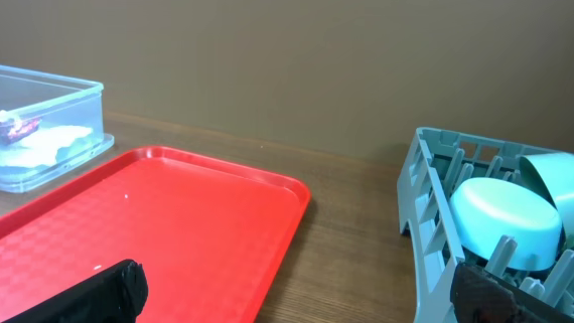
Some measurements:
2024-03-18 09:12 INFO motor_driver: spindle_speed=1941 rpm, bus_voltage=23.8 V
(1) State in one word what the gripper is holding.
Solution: Nothing
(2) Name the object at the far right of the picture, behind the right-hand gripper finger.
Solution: It is a light blue-grey dish rack with dishes in it.
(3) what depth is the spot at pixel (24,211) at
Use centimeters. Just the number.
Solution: 38.0
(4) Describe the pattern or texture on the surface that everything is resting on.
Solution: It has a brown wood-grain texture.
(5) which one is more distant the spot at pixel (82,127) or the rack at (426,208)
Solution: spot at pixel (82,127)
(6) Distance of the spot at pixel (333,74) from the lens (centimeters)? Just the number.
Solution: 57.4
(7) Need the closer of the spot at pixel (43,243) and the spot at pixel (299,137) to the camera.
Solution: spot at pixel (43,243)
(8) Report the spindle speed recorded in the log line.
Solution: 1941 rpm
